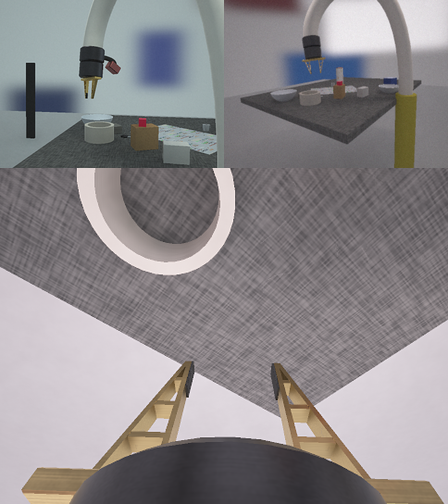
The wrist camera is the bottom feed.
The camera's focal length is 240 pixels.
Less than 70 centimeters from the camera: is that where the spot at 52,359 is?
no
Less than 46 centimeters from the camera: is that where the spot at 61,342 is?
no
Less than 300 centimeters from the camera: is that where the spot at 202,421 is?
yes
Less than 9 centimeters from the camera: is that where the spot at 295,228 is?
no
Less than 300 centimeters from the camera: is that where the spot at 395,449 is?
yes
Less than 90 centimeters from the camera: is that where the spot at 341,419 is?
no
